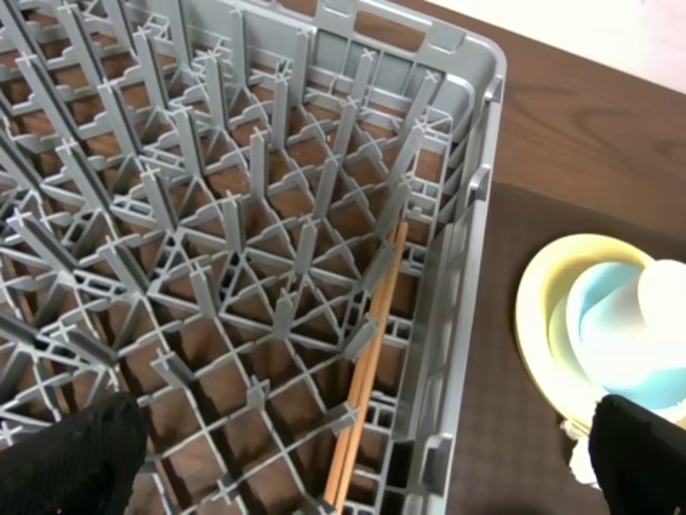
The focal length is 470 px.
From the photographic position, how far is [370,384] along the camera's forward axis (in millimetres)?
329

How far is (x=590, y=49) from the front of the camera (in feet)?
1.752

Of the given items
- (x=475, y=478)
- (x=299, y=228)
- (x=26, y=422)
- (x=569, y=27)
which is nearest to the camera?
(x=26, y=422)

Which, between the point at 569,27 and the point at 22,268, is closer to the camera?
the point at 22,268

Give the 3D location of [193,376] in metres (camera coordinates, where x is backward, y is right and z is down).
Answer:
(-0.324, -0.103, 0.082)

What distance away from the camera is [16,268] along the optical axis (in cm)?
33.8

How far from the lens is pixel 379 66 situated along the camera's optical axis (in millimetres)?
435

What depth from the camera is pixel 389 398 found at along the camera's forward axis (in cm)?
33.5

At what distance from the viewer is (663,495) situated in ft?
0.238

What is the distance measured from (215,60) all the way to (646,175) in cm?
45.1

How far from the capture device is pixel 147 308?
1.100 feet

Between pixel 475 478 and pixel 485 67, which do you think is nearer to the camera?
pixel 475 478

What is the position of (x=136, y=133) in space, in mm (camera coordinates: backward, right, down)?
(-363, -159, -95)

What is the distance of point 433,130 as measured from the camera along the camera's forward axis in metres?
0.444

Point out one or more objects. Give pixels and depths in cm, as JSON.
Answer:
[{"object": "chopsticks", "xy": [366, 374], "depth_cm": 33.1}, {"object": "light blue bowl", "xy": [665, 388], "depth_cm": 33.9}]

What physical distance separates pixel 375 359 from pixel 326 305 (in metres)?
0.055

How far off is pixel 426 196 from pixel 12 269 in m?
0.325

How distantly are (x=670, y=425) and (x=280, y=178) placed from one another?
357mm
